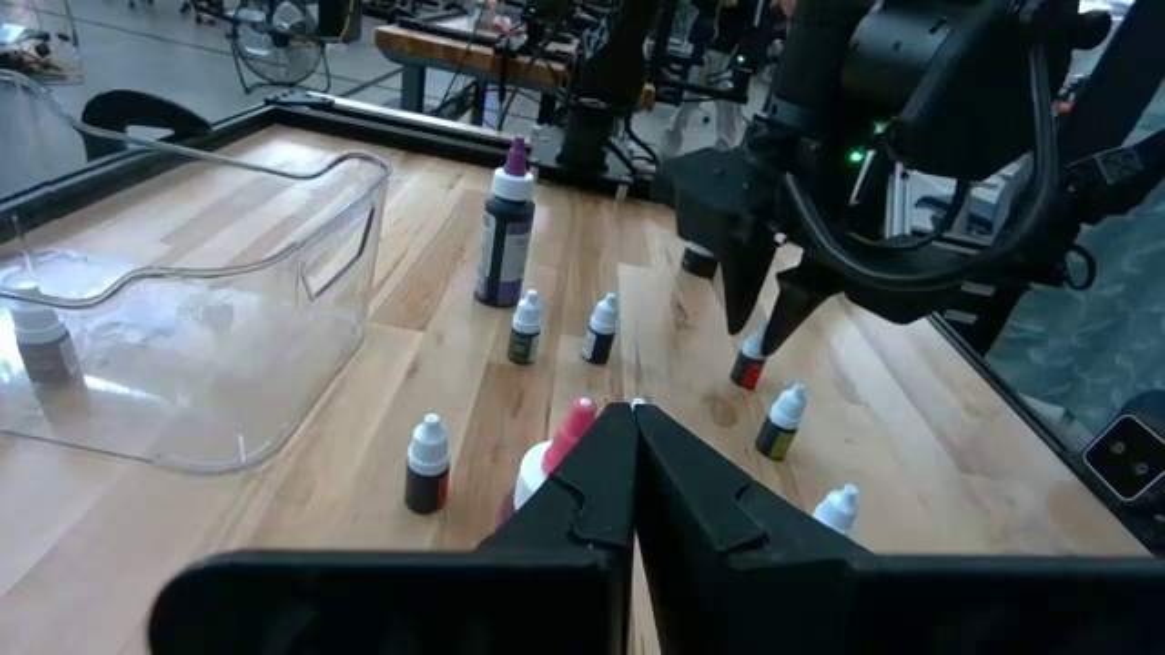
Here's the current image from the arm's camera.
If the items were listed from top to bottom as they appear in the image, would the purple bottle near x=506, y=221 come after the white cap near x=430, y=435? No.
Which direction would be a mistaken instruction for sliding from the purple bottle near x=506, y=221 over to the small bottle near x=778, y=430 in this image, left or right? Left.
Which half of the picture would contain the small bottle near x=778, y=430, left or right, after a flip that keeps the left and right edges where they are? Right.
If you pan a magnifier downward starting at the photo's top edge, which of the purple bottle near x=506, y=221 or the small bottle near x=778, y=430 does it pass over first? The purple bottle.
